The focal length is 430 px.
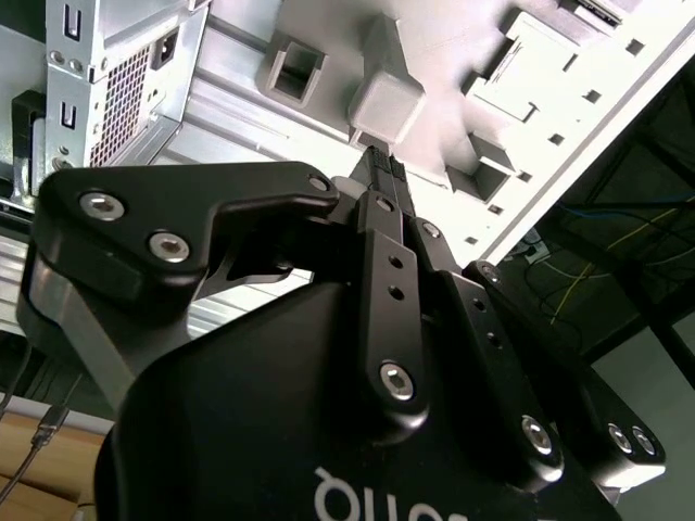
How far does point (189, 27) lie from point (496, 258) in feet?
1.116

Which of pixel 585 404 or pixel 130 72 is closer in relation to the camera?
pixel 585 404

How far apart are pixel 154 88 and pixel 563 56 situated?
0.287m

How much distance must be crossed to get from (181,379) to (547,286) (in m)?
1.688

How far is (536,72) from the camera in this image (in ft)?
1.005

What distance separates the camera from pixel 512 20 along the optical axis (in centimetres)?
28.8

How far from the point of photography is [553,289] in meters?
1.575

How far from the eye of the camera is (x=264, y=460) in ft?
0.187

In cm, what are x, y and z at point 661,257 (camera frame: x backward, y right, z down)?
(-146.9, 109.4, -0.4)

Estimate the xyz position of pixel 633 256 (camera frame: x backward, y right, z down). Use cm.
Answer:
(-146.7, 99.3, -0.8)

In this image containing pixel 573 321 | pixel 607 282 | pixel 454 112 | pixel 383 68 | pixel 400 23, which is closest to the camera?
pixel 383 68

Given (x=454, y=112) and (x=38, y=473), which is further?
(x=38, y=473)

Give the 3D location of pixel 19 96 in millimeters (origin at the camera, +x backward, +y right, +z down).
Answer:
(-177, -136, -68)

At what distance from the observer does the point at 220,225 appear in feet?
0.306

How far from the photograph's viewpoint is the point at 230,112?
13.76 inches

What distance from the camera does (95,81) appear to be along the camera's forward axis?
0.167 m

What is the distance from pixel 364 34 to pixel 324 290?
10.64 inches

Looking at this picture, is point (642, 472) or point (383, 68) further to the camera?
point (383, 68)

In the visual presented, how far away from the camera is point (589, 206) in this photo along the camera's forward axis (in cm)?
126.8

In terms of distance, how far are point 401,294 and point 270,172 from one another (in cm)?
4.8

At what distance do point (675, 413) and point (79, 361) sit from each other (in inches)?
72.90

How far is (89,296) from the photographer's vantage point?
0.074 m

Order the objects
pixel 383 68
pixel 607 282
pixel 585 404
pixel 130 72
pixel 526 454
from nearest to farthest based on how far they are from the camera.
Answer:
1. pixel 526 454
2. pixel 585 404
3. pixel 383 68
4. pixel 130 72
5. pixel 607 282
